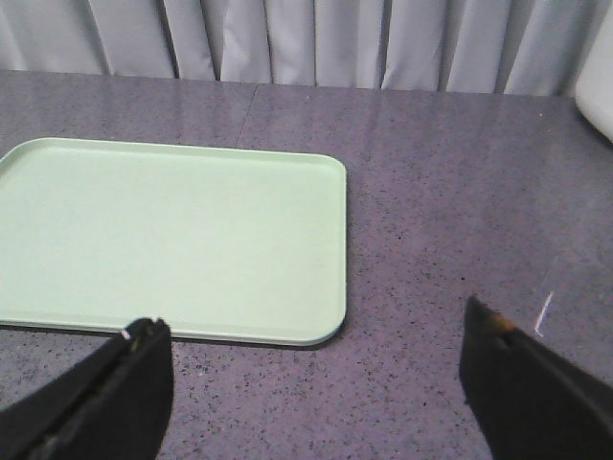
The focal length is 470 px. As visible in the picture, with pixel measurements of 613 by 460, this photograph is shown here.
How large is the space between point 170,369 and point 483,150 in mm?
550

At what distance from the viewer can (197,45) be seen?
0.712m

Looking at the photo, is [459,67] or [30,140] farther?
[459,67]

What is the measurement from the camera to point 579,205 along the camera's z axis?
501mm

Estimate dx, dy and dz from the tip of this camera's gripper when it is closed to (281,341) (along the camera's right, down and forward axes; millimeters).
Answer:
(-19, 58, 228)

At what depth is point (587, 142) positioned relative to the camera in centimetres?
61.1

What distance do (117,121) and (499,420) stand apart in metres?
0.622

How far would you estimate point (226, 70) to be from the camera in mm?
736

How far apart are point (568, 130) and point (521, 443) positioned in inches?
25.57

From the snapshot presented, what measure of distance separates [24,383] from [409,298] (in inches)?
11.35

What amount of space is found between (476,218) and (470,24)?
32.9cm

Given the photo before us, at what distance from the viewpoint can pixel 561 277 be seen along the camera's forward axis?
41.4 cm

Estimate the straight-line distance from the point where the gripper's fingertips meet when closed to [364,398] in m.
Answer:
0.225

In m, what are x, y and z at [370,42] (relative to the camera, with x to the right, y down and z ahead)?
(0.097, -0.256, 0.689)

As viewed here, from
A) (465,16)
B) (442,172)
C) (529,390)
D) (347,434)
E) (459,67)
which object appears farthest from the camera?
(459,67)

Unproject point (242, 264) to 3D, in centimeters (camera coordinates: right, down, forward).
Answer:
(-5.3, 4.0, 41.3)

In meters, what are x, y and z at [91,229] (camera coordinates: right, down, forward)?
(-0.198, 0.010, 0.444)

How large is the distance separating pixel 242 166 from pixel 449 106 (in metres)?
0.333

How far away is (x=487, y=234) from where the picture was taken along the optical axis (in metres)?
0.458

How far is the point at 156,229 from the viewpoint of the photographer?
0.446 meters

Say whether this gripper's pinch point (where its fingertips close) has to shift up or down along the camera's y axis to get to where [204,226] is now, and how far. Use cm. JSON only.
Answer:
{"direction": "up", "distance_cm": 2.4}

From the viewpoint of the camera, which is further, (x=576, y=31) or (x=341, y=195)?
(x=576, y=31)

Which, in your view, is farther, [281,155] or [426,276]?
[281,155]

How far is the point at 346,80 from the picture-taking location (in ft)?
2.400

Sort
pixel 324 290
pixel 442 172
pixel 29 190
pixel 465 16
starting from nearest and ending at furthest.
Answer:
pixel 324 290, pixel 29 190, pixel 442 172, pixel 465 16

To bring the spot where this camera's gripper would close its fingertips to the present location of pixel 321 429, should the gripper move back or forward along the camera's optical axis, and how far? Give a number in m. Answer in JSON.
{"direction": "forward", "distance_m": 0.185}

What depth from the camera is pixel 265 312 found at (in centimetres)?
37.1
